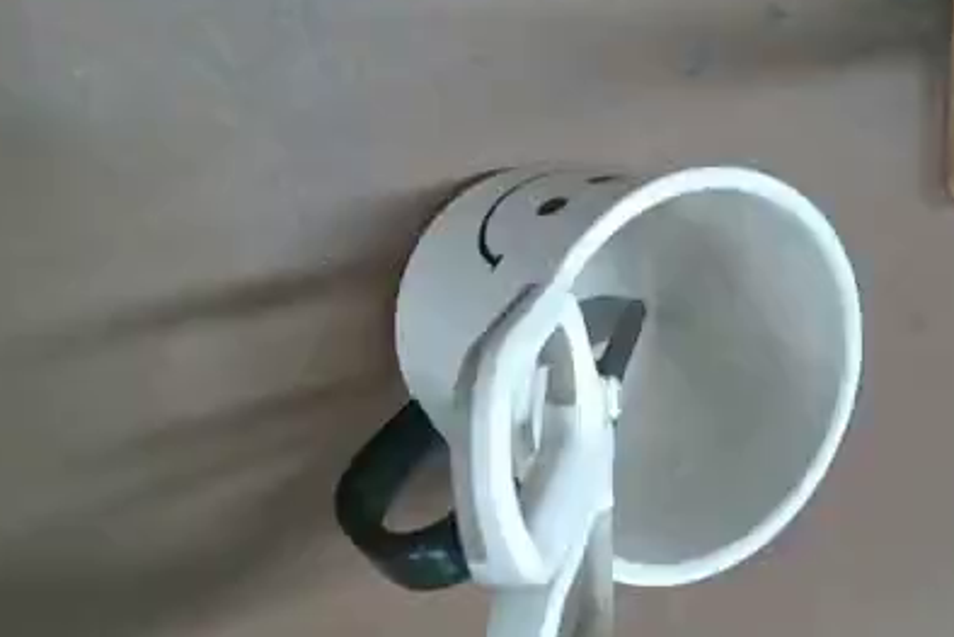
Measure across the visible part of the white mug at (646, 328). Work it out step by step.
Physical span ≈ 11.9 cm
Edge pixels: (422, 589), (776, 178)
Span in the image = √((776 - 422)² + (589 - 178)²) = 542 px
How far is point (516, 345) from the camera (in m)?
0.134
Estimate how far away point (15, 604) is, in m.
0.223
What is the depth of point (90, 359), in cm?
21.9
